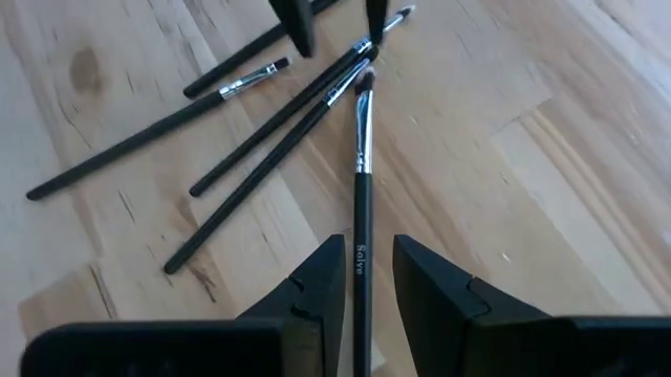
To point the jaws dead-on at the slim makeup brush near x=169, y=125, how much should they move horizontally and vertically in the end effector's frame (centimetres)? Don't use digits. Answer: Left ten centimetres / up three centimetres
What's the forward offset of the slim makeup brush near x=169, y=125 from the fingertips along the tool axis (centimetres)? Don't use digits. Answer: Seven centimetres
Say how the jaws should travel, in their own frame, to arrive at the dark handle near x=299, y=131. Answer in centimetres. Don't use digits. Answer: Left three centimetres / up two centimetres / forward six centimetres
